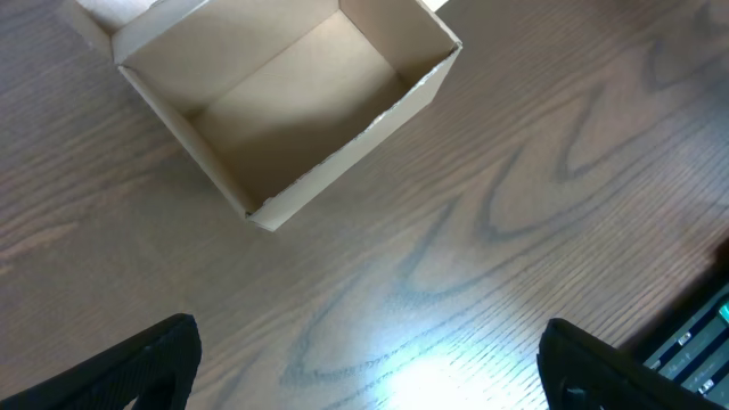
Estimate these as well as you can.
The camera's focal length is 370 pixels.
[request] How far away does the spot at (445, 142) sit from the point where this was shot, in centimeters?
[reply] 35.2 cm
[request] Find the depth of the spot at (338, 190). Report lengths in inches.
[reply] 13.3 in
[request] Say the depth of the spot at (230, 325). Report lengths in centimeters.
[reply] 31.5 cm
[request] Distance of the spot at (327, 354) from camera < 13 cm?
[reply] no
